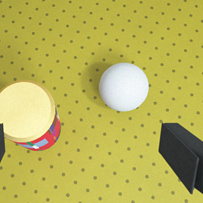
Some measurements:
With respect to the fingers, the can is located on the left.
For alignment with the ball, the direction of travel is right.
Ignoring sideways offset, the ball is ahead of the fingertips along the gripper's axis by 19 cm.
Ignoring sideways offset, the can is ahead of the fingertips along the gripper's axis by 12 cm.
